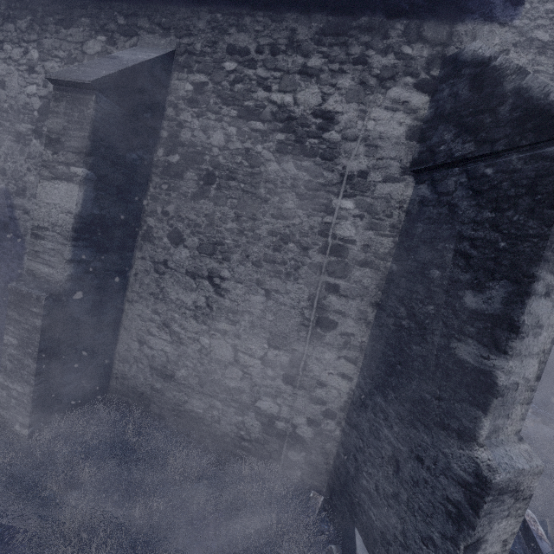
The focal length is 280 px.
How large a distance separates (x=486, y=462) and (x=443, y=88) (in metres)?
3.73

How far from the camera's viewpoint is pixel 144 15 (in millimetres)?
4168

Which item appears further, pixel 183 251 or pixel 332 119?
pixel 183 251

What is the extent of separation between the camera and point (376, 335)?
348 centimetres

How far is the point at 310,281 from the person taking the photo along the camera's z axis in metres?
3.77

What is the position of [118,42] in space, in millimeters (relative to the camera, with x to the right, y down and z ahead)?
(-2466, -3636, 4301)

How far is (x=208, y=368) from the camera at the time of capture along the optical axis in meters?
4.20

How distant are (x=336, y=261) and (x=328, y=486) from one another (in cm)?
309

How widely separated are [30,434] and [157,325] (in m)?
1.92

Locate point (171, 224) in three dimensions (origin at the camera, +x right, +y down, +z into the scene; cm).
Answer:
(-161, -80, 423)

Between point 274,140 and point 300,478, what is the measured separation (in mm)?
4742

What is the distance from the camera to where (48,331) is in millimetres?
3426

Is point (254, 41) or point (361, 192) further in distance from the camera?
point (254, 41)

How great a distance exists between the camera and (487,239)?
2.42 m

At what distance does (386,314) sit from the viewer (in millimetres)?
3395

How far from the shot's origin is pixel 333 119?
11.8 ft

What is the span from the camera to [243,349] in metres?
4.05

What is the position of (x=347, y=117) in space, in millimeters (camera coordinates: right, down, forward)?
(905, -2048, 3553)

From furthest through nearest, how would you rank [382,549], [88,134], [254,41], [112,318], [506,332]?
[112,318]
[254,41]
[88,134]
[382,549]
[506,332]

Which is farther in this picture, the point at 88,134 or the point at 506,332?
the point at 88,134

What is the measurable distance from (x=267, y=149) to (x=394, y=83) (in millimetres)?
1746

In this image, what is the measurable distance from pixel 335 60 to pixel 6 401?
20.0ft

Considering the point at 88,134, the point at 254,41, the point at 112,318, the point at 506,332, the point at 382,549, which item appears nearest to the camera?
the point at 506,332
